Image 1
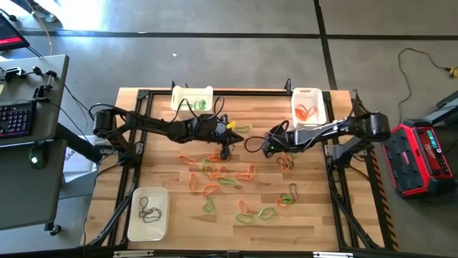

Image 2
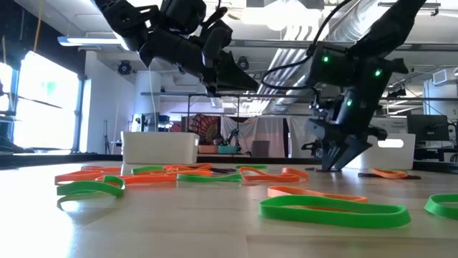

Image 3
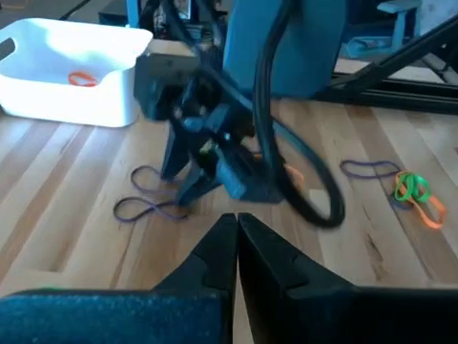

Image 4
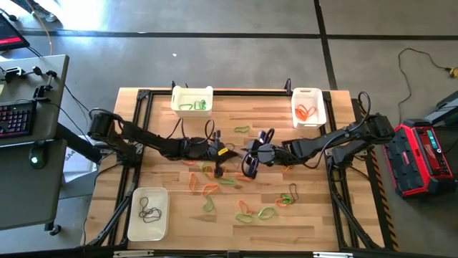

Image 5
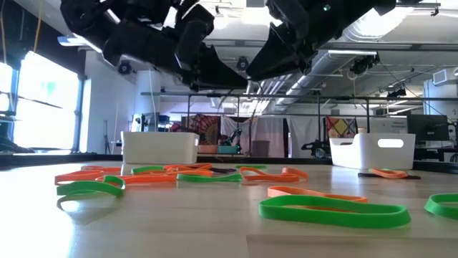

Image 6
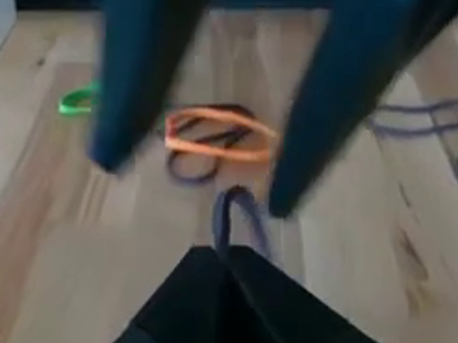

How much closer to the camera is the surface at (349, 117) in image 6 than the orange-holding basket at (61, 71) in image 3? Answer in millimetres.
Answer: 367 millimeters
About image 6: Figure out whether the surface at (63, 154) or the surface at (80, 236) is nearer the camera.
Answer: The surface at (80, 236)
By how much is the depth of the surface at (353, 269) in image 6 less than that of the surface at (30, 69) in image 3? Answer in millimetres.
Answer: 144 millimeters
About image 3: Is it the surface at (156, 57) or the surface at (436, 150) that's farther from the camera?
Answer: The surface at (436, 150)
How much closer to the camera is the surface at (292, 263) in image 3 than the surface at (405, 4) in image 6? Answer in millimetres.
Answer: 24 millimeters
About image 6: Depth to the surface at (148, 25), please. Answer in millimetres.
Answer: 104 millimeters
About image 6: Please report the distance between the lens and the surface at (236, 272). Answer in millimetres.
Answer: 93 millimeters
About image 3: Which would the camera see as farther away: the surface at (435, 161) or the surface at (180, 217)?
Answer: The surface at (435, 161)
